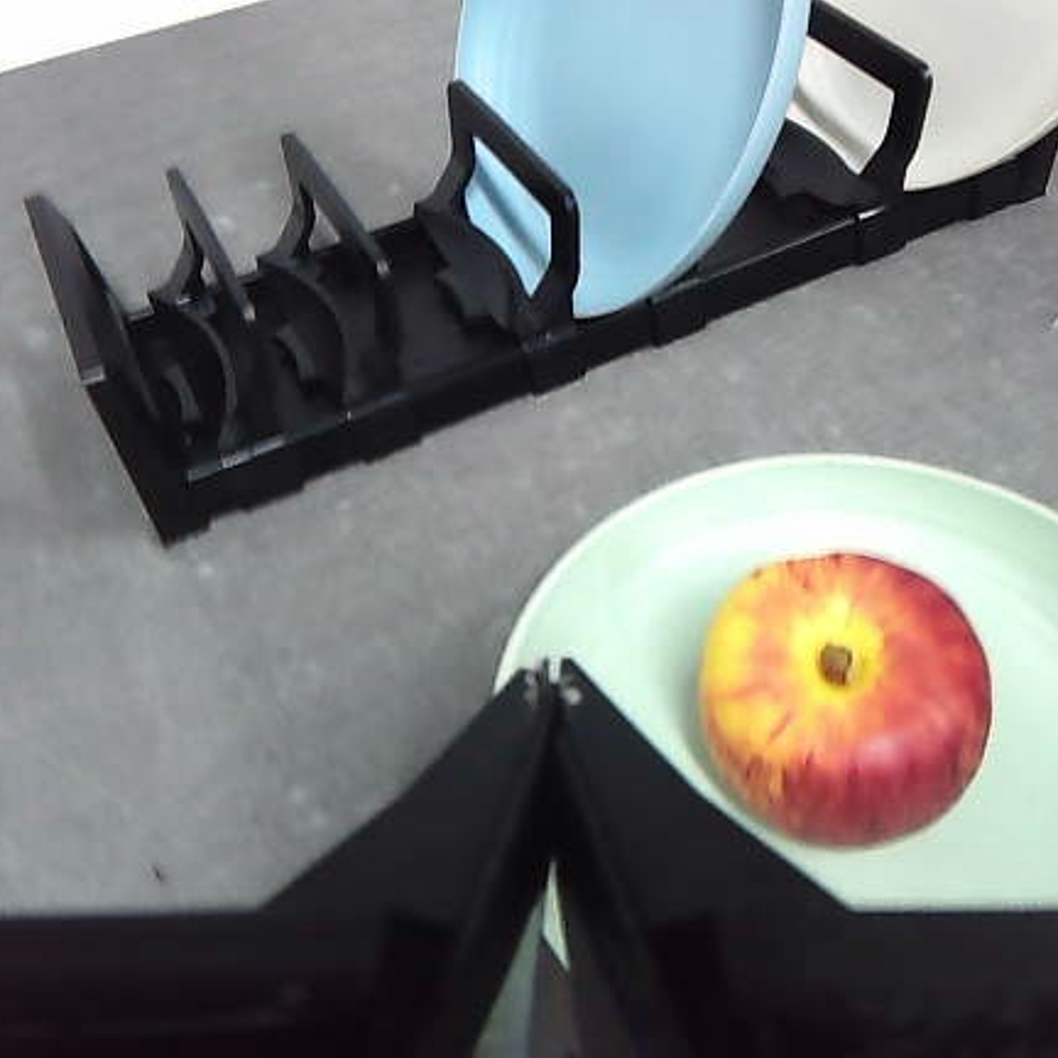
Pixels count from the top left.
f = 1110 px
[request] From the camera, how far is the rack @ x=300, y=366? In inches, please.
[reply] 16.8
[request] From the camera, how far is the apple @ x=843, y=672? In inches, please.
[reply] 10.5
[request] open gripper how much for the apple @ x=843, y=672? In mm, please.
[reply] 69
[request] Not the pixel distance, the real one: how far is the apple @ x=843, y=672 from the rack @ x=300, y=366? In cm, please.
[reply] 24.7
